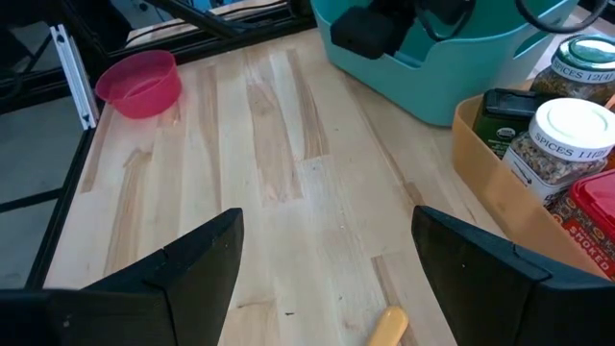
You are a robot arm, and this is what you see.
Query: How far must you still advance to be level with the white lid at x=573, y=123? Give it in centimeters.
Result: 9.4
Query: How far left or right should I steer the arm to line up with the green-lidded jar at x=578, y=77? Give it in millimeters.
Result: right 189
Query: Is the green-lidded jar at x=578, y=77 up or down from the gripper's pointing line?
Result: up
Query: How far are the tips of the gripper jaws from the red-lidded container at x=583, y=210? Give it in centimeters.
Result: 18.0
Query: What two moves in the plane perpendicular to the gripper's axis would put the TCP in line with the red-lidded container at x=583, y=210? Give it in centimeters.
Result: right 16.1, down 3.4
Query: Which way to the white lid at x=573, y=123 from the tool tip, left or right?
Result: right
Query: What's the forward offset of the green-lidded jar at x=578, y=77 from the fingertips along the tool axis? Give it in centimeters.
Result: 14.2
